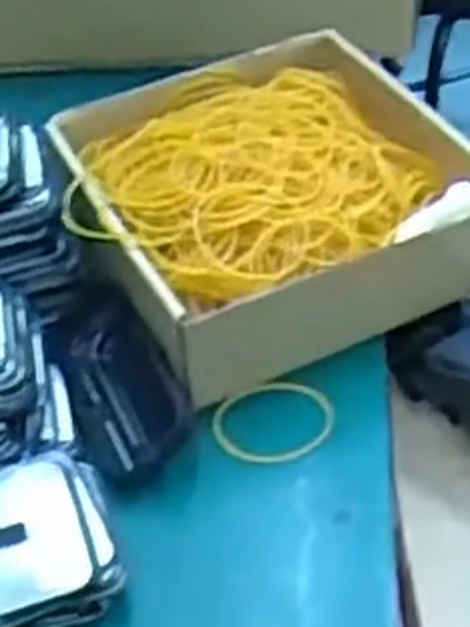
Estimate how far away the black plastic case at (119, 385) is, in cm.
59.5
